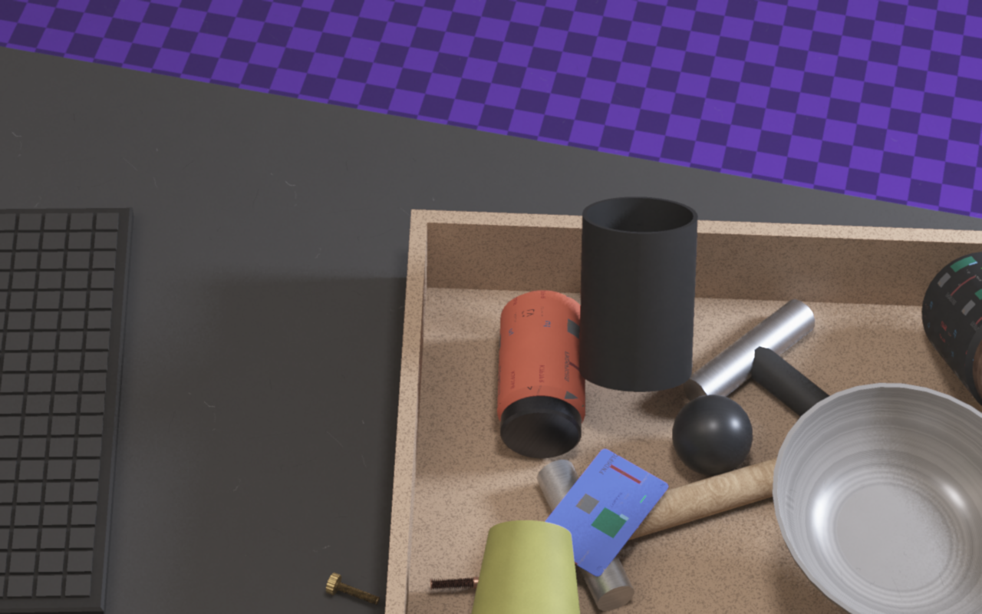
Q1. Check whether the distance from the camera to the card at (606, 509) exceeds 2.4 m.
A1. No.

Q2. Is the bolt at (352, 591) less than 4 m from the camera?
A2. Yes.

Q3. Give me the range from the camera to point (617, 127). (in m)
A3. Around 2.9 m.

